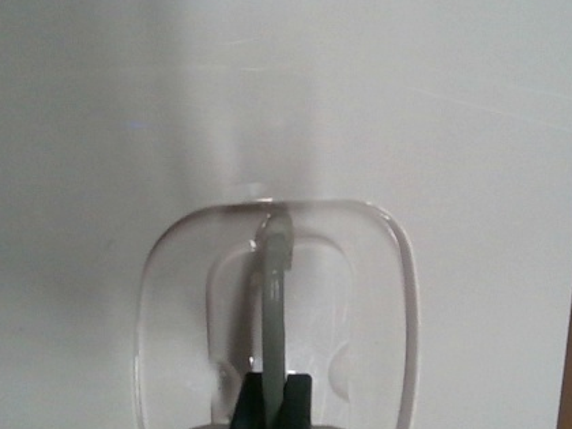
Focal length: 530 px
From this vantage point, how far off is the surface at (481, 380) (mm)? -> Estimated at 241 mm.
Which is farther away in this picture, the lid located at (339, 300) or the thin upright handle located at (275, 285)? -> The lid is further.
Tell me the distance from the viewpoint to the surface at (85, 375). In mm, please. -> It's about 193 mm away.
